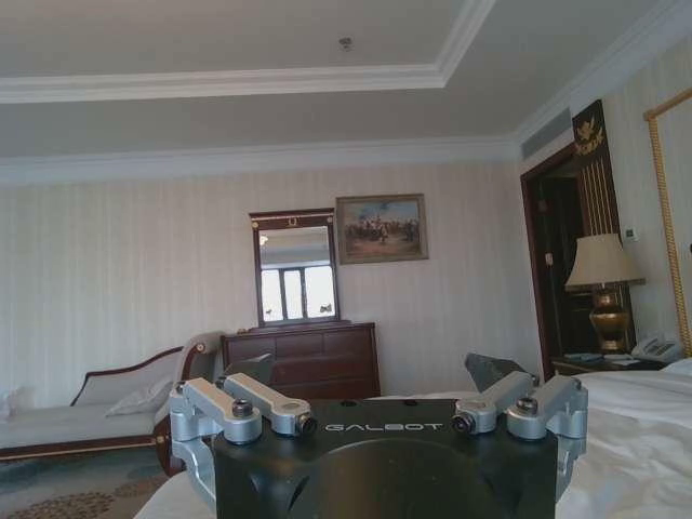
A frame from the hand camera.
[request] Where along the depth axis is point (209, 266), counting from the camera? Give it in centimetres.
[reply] Roughly 367.7 cm from the viewpoint.
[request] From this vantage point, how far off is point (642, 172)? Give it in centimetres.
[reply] About 253.3 cm.
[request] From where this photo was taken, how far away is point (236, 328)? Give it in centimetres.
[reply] I'd estimate 364.1 cm.
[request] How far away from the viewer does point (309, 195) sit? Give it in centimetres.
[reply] It's 381.9 cm away.
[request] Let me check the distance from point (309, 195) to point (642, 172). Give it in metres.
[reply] About 2.469 m, straight-line.
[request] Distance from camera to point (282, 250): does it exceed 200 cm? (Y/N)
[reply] Y
